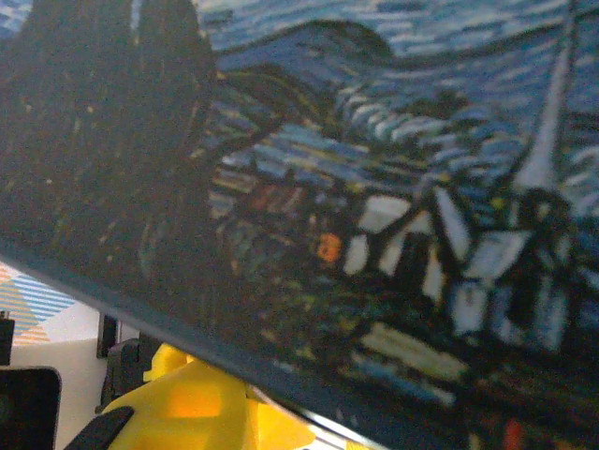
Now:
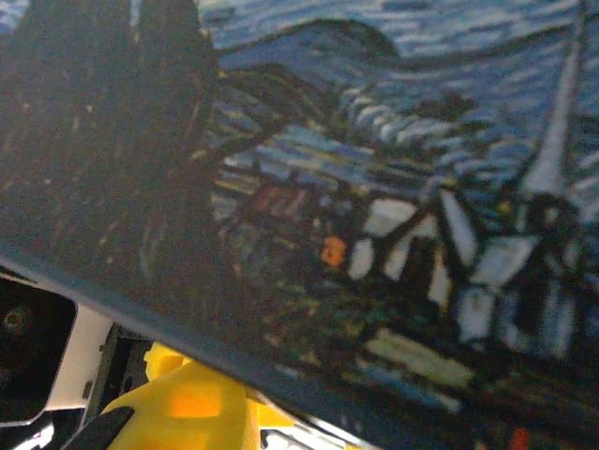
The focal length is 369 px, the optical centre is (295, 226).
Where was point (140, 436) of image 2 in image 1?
on the gripper
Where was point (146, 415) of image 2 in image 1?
on the gripper
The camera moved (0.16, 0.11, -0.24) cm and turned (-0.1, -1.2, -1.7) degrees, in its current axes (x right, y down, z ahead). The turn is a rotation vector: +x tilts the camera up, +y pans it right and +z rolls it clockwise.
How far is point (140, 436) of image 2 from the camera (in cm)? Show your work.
Same point in image 1: it moves with the camera, so can't triangulate
Depth ≈ 5.6 cm
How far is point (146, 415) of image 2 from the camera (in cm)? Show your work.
Same point in image 1: it moves with the camera, so can't triangulate
Depth ≈ 5.7 cm
